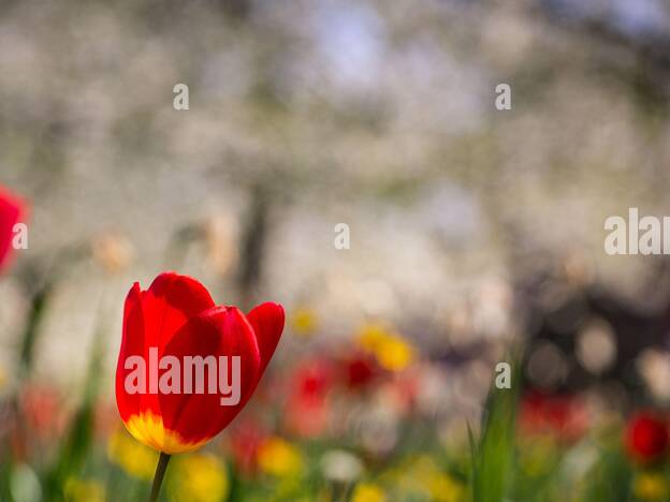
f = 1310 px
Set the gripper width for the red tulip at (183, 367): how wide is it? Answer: 50 mm
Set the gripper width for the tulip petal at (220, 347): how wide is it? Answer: 30 mm
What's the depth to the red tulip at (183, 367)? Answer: 406 mm
